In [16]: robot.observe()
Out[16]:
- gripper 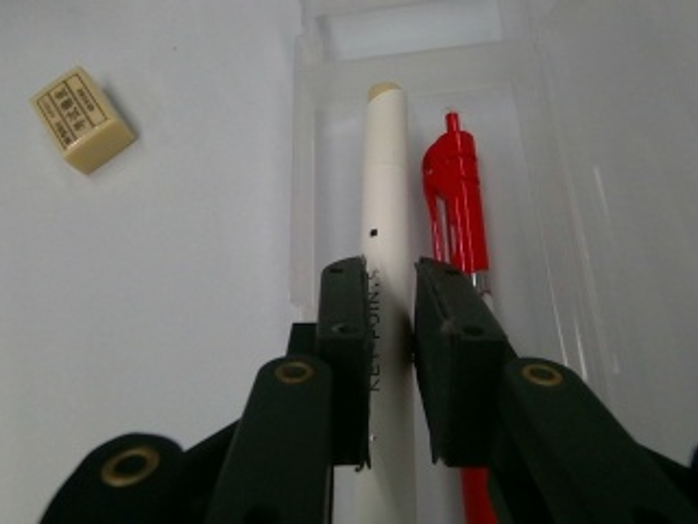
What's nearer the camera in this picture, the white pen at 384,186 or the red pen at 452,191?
the white pen

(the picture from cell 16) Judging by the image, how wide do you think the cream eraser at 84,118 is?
2.2 cm

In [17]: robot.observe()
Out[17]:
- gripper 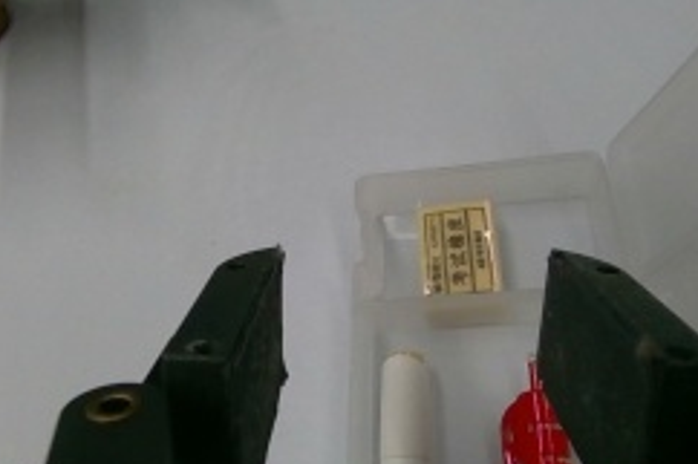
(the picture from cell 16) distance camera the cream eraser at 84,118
16.2 cm

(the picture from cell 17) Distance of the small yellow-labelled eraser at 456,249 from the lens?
17.9 cm

